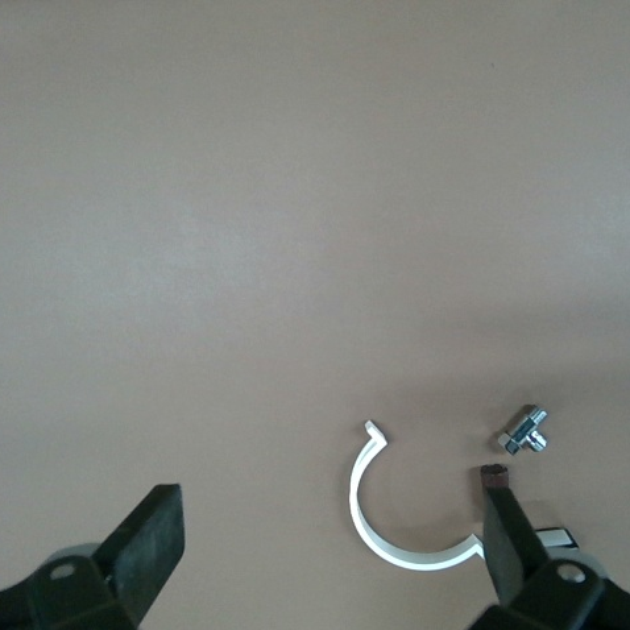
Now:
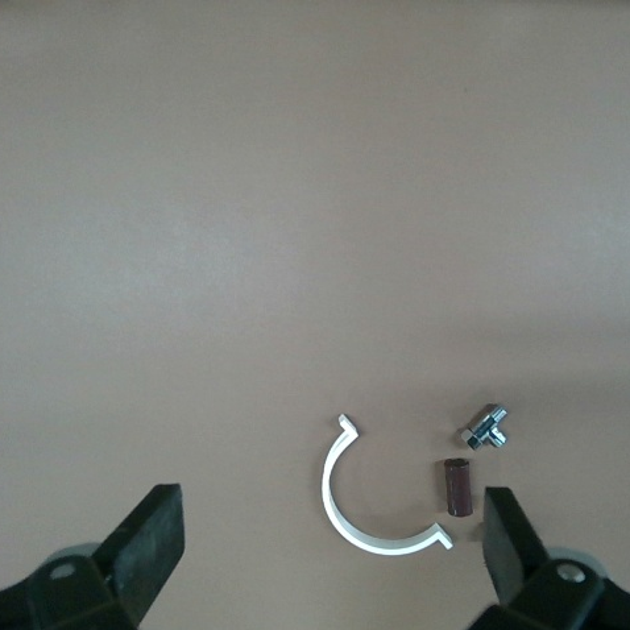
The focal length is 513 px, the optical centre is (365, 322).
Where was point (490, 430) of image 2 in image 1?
[530, 433]
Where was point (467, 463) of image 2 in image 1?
[505, 469]
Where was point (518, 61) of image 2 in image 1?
[550, 30]
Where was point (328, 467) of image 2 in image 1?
[356, 477]
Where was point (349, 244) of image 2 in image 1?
[371, 237]
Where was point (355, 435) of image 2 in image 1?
[383, 443]
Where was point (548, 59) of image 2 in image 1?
[583, 28]
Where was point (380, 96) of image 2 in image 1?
[400, 75]
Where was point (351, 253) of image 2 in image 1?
[373, 246]
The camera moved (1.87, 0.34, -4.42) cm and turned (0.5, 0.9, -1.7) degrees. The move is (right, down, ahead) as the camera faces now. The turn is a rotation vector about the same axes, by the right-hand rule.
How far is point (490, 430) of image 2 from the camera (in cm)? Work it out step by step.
Match in image 1: (530, 433)
Lens distortion: small
With the camera's turn undone = (530, 433) rotated by (-0.5, -0.9, 1.7) degrees = (518, 442)
Parallax in x = 518 - 490 = 28 px
Pixels from centre = 518 - 365 = 153 px
Depth = (focal length · move right - pixels from centre · move ahead) / parallax = (513 · 1.87 - 153 · (-4.42)) / 28 = (959.31 - (-676.26)) / 28 = 1635.57 / 28 = 58.4 cm
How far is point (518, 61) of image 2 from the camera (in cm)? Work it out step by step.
Match in image 1: (550, 30)
Lens distortion: small
With the camera's turn undone = (550, 30) rotated by (-0.5, -0.9, 1.7) degrees = (548, 43)
Parallax in x = 548 - 518 = 30 px
Pixels from centre = 548 - 365 = 183 px
Depth = (focal length · move right - pixels from centre · move ahead) / parallax = (513 · 1.87 - 183 · (-4.42)) / 30 = (959.31 - (-808.86)) / 30 = 1768.17 / 30 = 58.9 cm
